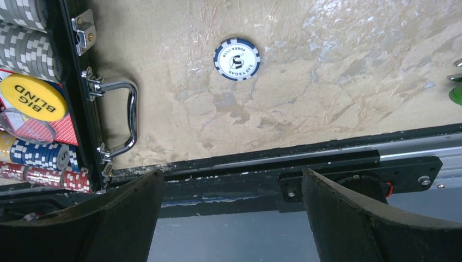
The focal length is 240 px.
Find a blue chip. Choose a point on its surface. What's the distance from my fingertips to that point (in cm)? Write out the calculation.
Where the fingertips would meet: pixel (232, 176), depth ≈ 14.8 cm
Blue chip: pixel (236, 59), depth ≈ 20.7 cm
Forward = object depth - fingertip depth = 20.7 - 14.8 = 5.9 cm
Right of the fingertips ≈ 0.3 cm
Down from the fingertips ≈ -9.1 cm
Distance = sqrt(forward^2 + right^2 + down^2) = sqrt(5.9^2 + 0.3^2 + (-9.1)^2) = 10.8 cm
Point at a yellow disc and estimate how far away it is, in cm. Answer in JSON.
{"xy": [34, 97], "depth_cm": 20.5}
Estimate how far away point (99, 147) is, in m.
0.266
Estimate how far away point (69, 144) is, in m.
0.271
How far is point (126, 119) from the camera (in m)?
0.274
